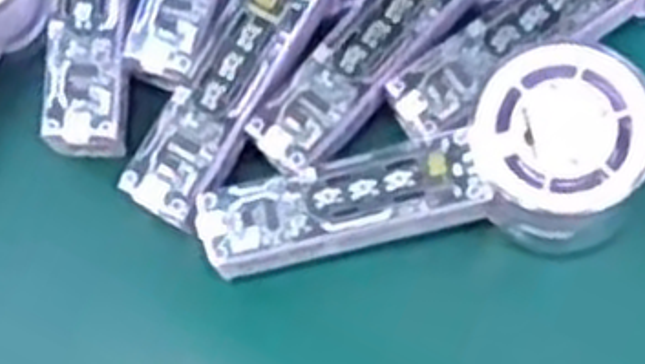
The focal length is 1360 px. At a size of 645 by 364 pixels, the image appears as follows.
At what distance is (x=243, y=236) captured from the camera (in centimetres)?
44.5

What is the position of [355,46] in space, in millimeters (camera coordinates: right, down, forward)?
(11, -46, 460)

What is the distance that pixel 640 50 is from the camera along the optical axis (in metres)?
0.50

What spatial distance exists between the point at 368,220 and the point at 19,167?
0.14 m

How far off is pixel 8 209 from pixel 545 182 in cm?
19.7

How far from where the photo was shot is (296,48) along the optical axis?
46.3cm

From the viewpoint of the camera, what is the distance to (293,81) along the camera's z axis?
0.46 metres

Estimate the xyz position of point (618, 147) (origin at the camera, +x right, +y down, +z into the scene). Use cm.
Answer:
(9.2, -1.1, 42.4)

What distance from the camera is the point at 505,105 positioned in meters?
0.43

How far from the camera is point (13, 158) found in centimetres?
49.1

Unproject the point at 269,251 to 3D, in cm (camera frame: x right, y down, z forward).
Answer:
(-1.7, 2.3, 44.6)

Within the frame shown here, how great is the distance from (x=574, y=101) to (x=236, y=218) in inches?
4.54

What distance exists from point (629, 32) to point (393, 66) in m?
0.10

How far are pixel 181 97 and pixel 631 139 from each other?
5.84 inches

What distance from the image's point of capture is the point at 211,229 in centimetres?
44.4

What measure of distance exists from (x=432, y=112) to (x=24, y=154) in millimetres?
150

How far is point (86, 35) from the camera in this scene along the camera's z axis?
1.529 feet

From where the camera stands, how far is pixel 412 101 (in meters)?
0.46
